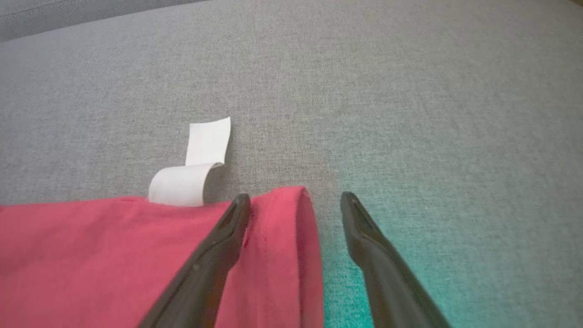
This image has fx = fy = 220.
Prompt: From where the camera sits, does pixel 288,24 lie nearer than pixel 266,305?
Response: no

Prompt: dist pixel 125,135 to pixel 541,101?
Response: roughly 26 cm

Prompt: Find the distance between pixel 541,101 and the camera.
Response: roughly 13 cm

Prompt: Between pixel 242,166 and pixel 481,56, which is further from where the shot was taken?
Response: pixel 481,56

